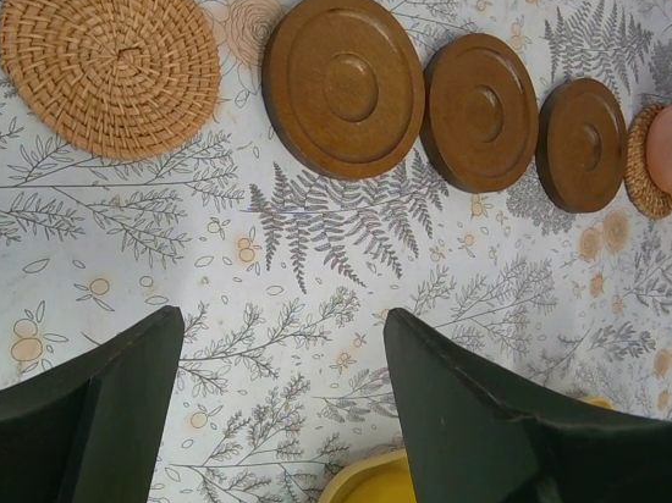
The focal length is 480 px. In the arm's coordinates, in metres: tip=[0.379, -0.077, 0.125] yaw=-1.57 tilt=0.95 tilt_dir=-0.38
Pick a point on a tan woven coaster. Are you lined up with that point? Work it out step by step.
Tan woven coaster: pixel (108, 45)
Spot straight below the gripper: (183, 288)
Offset right in the picture ≈ -0.039 m
Offset up in the picture ≈ 0.116 m
Picture right, in the arm's axes = (cos(yaw), sin(yaw)) = (cos(-1.57), sin(-1.57)) = (0.001, -1.000)
Picture up, in the arm's axes = (-sin(yaw), cos(yaw)) = (1.000, 0.001)
Move = offset right × picture right + offset up × picture up = -0.039 × (0.001, -1.000) + 0.116 × (1.000, 0.001) = (0.116, 0.039) m
Goal = tip + move = (0.379, -0.077) + (0.116, 0.039) = (0.495, -0.038) m
Distance to move = √(0.116² + 0.039²) = 0.122 m
Lined up (within 0.02 m)? 0.122 ≥ 0.02, so no
